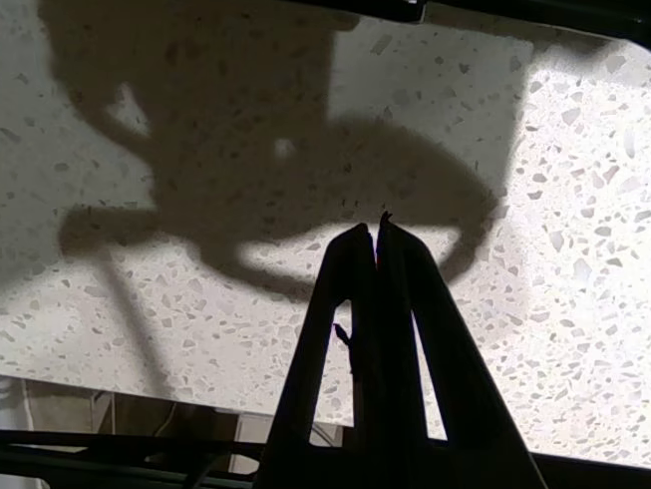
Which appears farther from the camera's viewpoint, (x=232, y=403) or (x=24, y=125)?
(x=232, y=403)

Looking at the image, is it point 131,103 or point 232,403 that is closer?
point 131,103

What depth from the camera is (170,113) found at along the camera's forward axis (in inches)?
6.80

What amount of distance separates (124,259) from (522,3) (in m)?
0.135

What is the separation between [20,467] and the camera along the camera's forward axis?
1.085ft

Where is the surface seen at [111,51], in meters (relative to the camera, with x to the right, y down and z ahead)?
(-0.054, -0.048, 0.164)

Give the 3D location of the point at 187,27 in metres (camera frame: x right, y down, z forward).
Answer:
(-0.034, -0.053, 0.161)

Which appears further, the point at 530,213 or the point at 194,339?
the point at 194,339

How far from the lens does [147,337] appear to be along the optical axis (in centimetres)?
21.6

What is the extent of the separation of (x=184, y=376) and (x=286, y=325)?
0.044m

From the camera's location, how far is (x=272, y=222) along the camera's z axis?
0.190m

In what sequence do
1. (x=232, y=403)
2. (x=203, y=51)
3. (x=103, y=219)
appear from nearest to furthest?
1. (x=203, y=51)
2. (x=103, y=219)
3. (x=232, y=403)

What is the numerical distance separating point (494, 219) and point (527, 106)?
34 millimetres

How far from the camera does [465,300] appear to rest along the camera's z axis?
7.96 inches

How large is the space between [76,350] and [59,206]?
58mm

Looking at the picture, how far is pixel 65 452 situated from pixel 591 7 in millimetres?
323

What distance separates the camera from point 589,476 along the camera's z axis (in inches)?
14.68

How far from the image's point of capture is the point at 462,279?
0.651 feet

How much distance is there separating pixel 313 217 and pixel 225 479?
0.204 m

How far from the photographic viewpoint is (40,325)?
0.215 metres

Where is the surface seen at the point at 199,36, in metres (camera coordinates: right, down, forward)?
(-0.031, -0.051, 0.162)

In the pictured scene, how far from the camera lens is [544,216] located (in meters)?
0.185

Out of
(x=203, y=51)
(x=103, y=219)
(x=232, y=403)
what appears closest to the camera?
(x=203, y=51)
